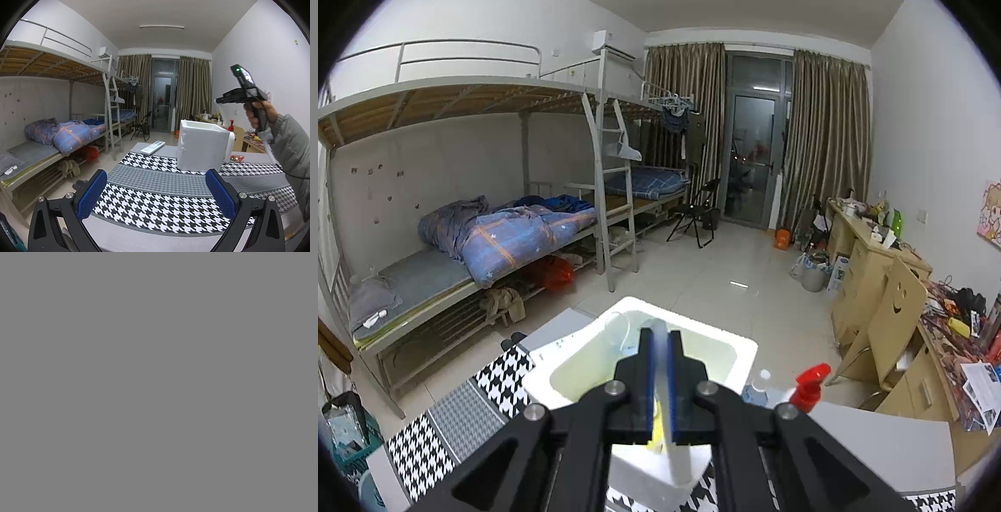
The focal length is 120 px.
> Which is at a greater distance from the camera, the strip at pixel (x=222, y=112) or the houndstooth cloth at pixel (x=155, y=201)?
strip
> Which one's further back, the remote at pixel (x=153, y=148) or the spot at (x=120, y=78)?
spot at (x=120, y=78)
> How far apart are the remote at pixel (x=153, y=148) and the houndstooth cloth at pixel (x=155, y=201) in real space, point to point, in inches? Digits only.
12.8
> Which is the closer of the two, the spot at (x=179, y=112) or the spot at (x=216, y=210)?
spot at (x=216, y=210)
> Estimate depth: the spot at (x=192, y=87). Report lengths in inches. Digits only.
144.9
> Given the spot at (x=110, y=231) and the spot at (x=148, y=42), return the one closer to the camera.
spot at (x=110, y=231)
> How far does the spot at (x=74, y=158) lie from the point of view of this shot, in inches? Digits only.
57.4
